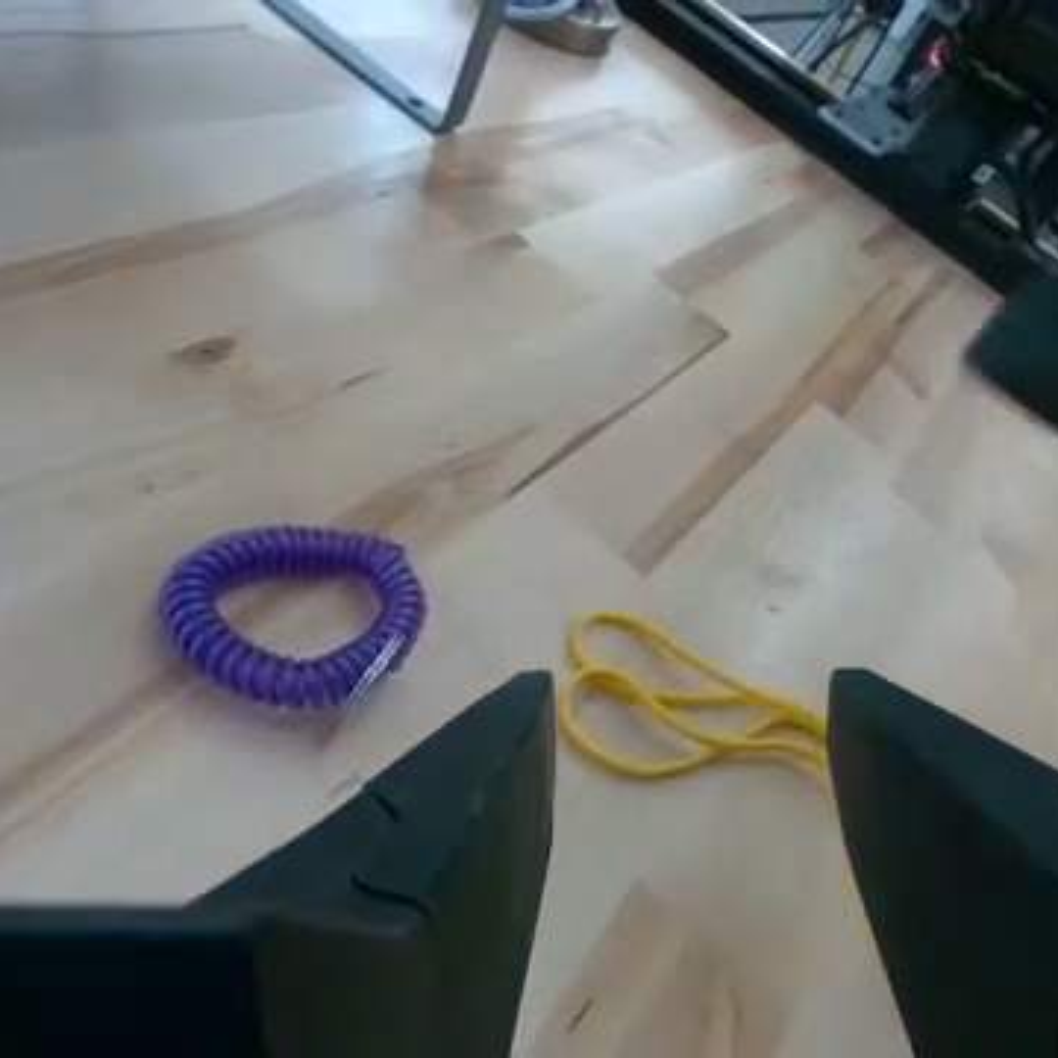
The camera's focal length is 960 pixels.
The width of the purple coil @ x=242, y=556 is 5.2 centimetres.
The camera's distance to the purple coil @ x=242, y=556 comes out to 20.8 centimetres.
